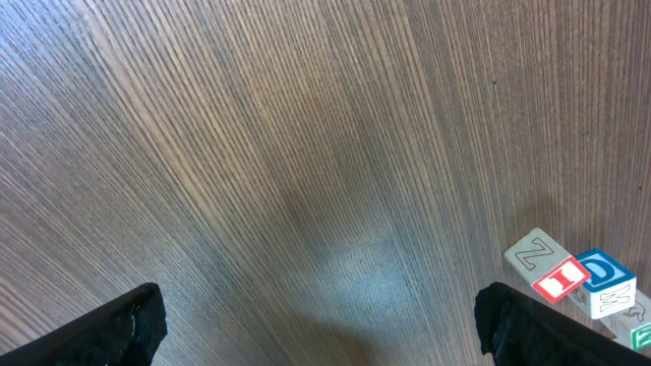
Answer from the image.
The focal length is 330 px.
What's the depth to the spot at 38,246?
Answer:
18.0cm from the camera.
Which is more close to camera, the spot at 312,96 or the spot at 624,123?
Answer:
The spot at 312,96, it seems.
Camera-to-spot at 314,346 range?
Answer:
Its depth is about 24.7cm.
